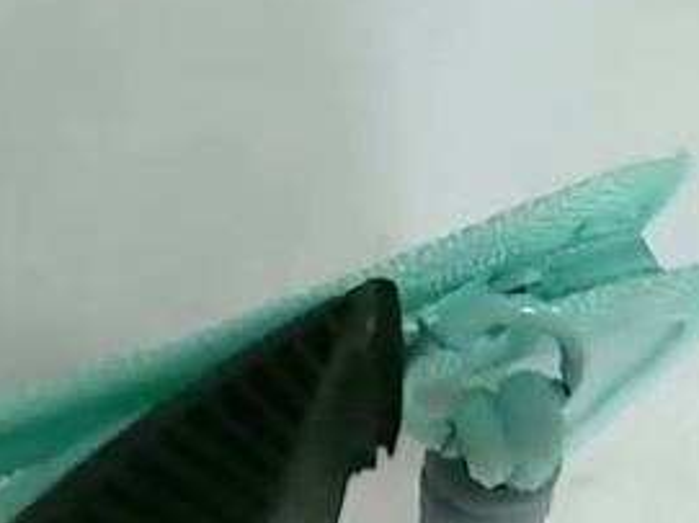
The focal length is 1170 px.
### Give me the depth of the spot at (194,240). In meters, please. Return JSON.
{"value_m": 0.351}

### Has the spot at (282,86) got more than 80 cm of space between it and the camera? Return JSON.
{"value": false}

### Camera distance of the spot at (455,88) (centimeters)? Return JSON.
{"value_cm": 37.6}

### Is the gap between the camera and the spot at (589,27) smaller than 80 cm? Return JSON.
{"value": true}

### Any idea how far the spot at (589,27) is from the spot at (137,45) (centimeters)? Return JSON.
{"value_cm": 15.0}

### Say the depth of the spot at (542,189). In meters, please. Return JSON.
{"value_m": 0.371}

